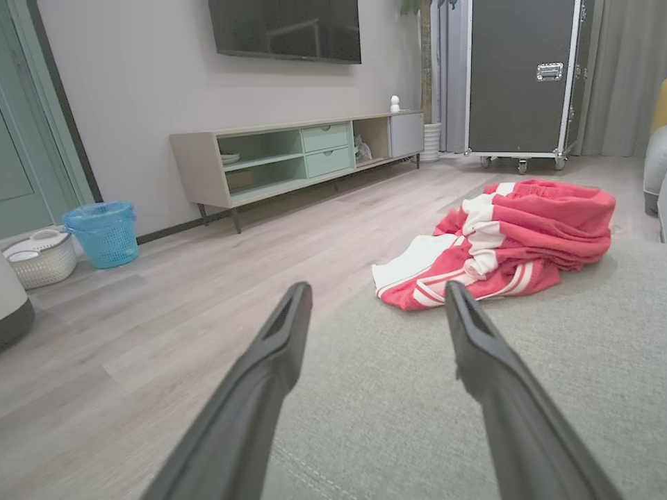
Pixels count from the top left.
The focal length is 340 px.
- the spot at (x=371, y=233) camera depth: 1.65 meters.
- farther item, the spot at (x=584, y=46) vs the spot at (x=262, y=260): The spot at (x=584, y=46).
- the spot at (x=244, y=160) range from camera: 2.00 meters.
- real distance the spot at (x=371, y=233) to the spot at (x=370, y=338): 1.36 meters.
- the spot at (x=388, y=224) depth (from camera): 1.73 meters.
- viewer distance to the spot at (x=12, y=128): 2.18 meters.
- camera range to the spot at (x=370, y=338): 0.31 meters.
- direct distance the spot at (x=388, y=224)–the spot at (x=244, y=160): 0.90 meters.
